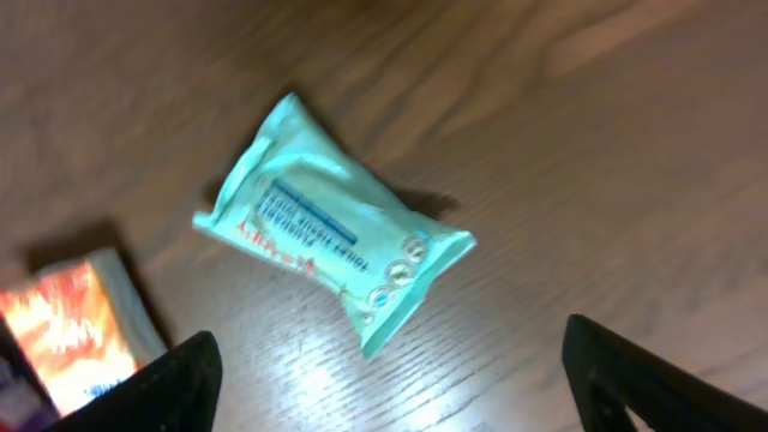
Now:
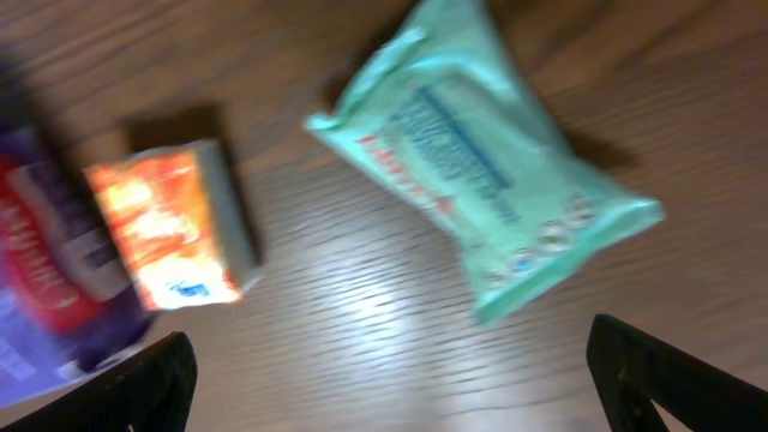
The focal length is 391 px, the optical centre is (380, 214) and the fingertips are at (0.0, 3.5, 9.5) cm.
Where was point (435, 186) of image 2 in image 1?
[298, 252]
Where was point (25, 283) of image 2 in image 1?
out of view
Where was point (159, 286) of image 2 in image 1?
[75, 394]
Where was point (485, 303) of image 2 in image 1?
[367, 338]
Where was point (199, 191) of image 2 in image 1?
[100, 294]
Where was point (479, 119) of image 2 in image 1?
[322, 196]
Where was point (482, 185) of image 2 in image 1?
[334, 245]
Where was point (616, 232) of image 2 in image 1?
[447, 260]
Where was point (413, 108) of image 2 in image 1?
[269, 197]
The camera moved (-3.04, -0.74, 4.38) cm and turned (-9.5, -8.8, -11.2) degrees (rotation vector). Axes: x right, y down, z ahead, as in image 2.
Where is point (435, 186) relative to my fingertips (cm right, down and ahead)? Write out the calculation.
Match in image 1: (298, 252)
Lens distortion: small
Corrected for the turn = (298, 252) rotated by (9.5, 8.8, 11.2) degrees = (360, 177)
Parallax in x = 360 − 435 = -75 px
Pixels from centre = 360 − 380 = -20 px
Depth = (focal length × move right − pixels from centre × move ahead) / parallax = (391 × (-3.04) − (-20) × 4.38) / (-75) = (-1188.64 − (-87.6)) / (-75) = -1101.04 / (-75) = 14.7 cm
Right of the camera = (x − centre x) × depth / focal length = (435 − 380) × 14.7 / 391 = 2.1 cm
Down from the camera = (y − centre y) × depth / focal length = (186 − 214) × 14.7 / 391 = -1.1 cm
Offset = (right, down, depth) − fingertips = (2.1, -1.1, 14.7) − (0.0, 3.5, 9.5) = (2.1, -4.6, 5.2) cm
Would the fingertips close on that exact spot? no
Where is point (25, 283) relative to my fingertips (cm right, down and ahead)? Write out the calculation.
Match in image 1: out of view, so can't triangulate
Depth by eye ≈ 16.9 cm
Right of the camera ≈ -15.5 cm
Down from the camera ≈ 3.0 cm
Offset = (right, down, depth) − fingertips = (-15.5, 3.0, 16.9) − (0.0, 3.5, 9.5) = (-15.5, -0.5, 7.4) cm
Would the fingertips close on that exact spot? no
